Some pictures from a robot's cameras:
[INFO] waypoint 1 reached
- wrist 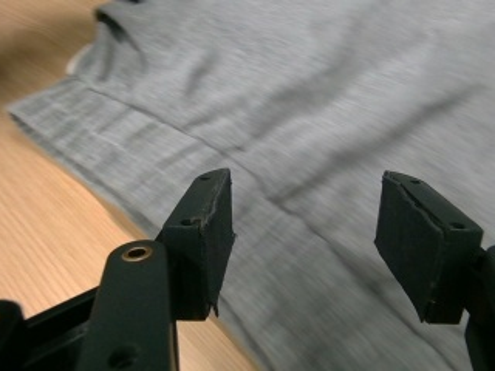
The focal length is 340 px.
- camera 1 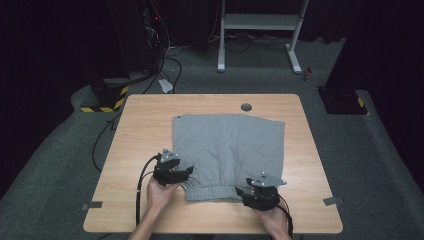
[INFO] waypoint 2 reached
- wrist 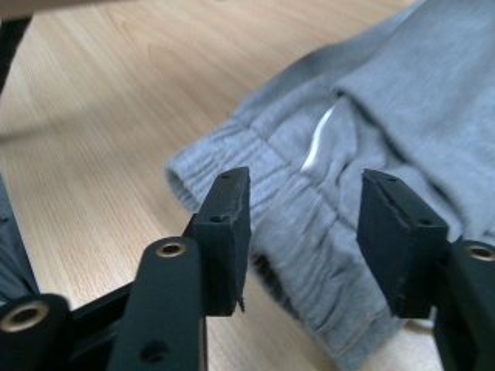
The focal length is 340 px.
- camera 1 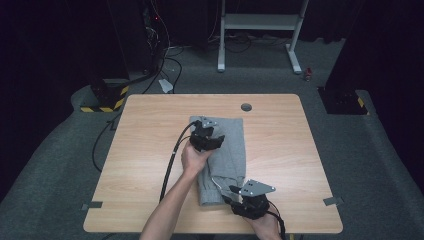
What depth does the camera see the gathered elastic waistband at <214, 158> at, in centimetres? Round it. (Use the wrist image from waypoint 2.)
18 centimetres
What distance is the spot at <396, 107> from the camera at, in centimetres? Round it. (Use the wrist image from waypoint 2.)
17 centimetres
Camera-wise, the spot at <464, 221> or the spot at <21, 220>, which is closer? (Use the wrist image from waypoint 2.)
The spot at <464, 221>
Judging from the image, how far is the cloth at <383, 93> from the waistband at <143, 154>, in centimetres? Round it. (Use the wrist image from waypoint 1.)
14 centimetres
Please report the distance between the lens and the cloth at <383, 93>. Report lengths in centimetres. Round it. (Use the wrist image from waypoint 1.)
18 centimetres
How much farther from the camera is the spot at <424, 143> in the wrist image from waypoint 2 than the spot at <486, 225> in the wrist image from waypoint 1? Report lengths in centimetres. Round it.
3 centimetres
